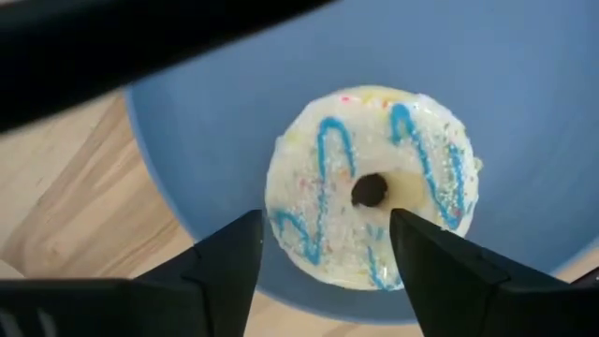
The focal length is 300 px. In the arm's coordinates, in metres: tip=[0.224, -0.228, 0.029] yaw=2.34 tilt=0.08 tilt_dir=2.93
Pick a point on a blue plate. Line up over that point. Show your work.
Blue plate: pixel (524, 111)
Spot straight below the gripper: (328, 220)
Error right in the image ≈ 0.093 m
Error up in the image ≈ 0.036 m
Image right, in the arm's axes = (cos(yaw), sin(yaw)) = (cos(2.34), sin(2.34)) = (-0.696, 0.718)
Image up, in the arm's axes = (-sin(yaw), cos(yaw)) = (-0.718, -0.696)
Move = error right × image right + error up × image up = 0.093 × (-0.696, 0.718) + 0.036 × (-0.718, -0.696) = (-0.091, 0.042) m
New position = tip + move = (0.224, -0.228) + (-0.091, 0.042) = (0.133, -0.186) m
Length of the move = √((-0.091)² + 0.042²) = 0.100 m
Lined up to begin with (within 0.02 m)? 0.100 ≥ 0.02, so no
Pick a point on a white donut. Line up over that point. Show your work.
White donut: pixel (372, 187)
Spot straight below the gripper: (328, 220)
Error right in the image ≈ 0.018 m
Error up in the image ≈ 0.011 m
Image right, in the arm's axes = (cos(yaw), sin(yaw)) = (cos(2.34), sin(2.34)) = (-0.696, 0.718)
Image up, in the arm's axes = (-sin(yaw), cos(yaw)) = (-0.718, -0.696)
Move = error right × image right + error up × image up = 0.018 × (-0.696, 0.718) + 0.011 × (-0.718, -0.696) = (-0.020, 0.005) m
New position = tip + move = (0.224, -0.228) + (-0.020, 0.005) = (0.204, -0.223) m
Length of the move = √((-0.020)² + 0.005²) = 0.021 m
Lined up to begin with (within 0.02 m)? 0.021 ≥ 0.02, so no
